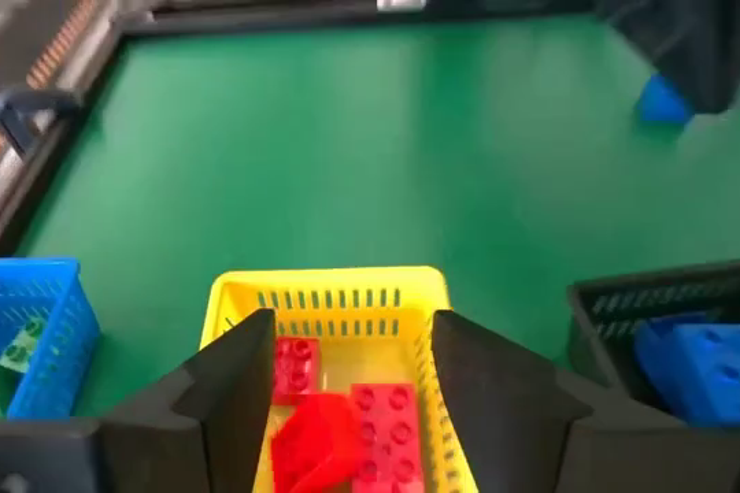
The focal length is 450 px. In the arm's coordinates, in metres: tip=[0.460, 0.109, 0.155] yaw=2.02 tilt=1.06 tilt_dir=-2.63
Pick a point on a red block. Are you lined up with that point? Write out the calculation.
Red block: pixel (391, 470)
Where the gripper would land, going straight down: (368, 462)
Gap right in the picture ≈ 0.009 m
Gap up in the picture ≈ -0.003 m
Picture right, in the arm's axes = (cos(yaw), sin(yaw)) = (cos(2.02), sin(2.02)) = (-0.434, 0.901)
Picture up, in the arm's axes = (-sin(yaw), cos(yaw)) = (-0.901, -0.434)
Move = gap right · picture right + gap up · picture up = 0.009 · (-0.434, 0.901) + (-0.003) · (-0.901, -0.434) = (-0.001, 0.009) m
Target = tip + move = (0.460, 0.109) + (-0.001, 0.009) = (0.459, 0.118) m
Length of the move = √((-0.001)² + 0.009²) = 0.009 m
Lined up (within 0.02 m)? 0.009 < 0.02, so yes
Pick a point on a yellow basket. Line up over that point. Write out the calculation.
Yellow basket: pixel (363, 308)
Where the gripper would land, going straight down: (368, 462)
Gap right in the picture ≈ 0.003 m
Gap up in the picture ≈ 0.071 m
Picture right, in the arm's axes = (cos(yaw), sin(yaw)) = (cos(2.02), sin(2.02)) = (-0.434, 0.901)
Picture up, in the arm's axes = (-sin(yaw), cos(yaw)) = (-0.901, -0.434)
Move = gap right · picture right + gap up · picture up = 0.003 · (-0.434, 0.901) + 0.071 · (-0.901, -0.434) = (-0.065, -0.028) m
Target = tip + move = (0.460, 0.109) + (-0.065, -0.028) = (0.395, 0.081) m
Length of the move = √((-0.065)² + (-0.028)²) = 0.071 m
Lined up already (within 0.02 m)? 0.071 ≥ 0.02, so no
